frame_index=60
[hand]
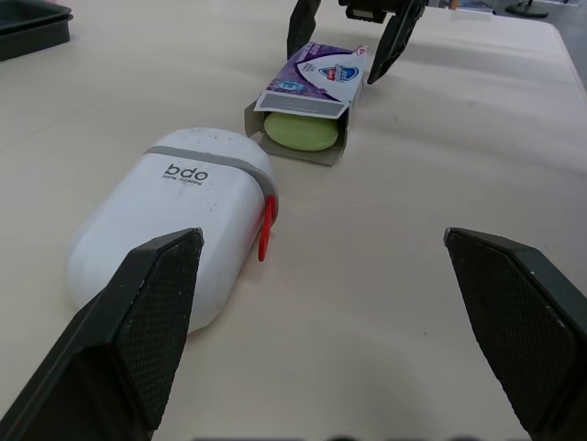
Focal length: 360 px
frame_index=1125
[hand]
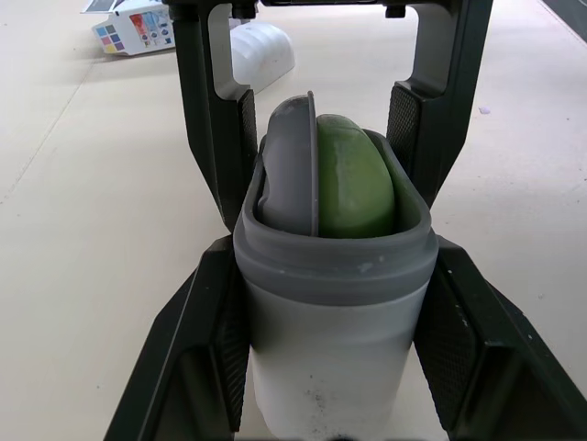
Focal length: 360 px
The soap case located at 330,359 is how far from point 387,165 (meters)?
0.046 meters.

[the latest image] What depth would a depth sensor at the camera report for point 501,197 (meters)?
0.194 meters.

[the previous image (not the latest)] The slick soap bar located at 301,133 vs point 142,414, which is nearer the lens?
Point 142,414.

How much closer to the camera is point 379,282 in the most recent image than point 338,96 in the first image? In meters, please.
0.184 meters.

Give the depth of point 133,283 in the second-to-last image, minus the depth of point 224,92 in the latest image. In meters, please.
-0.021 meters.

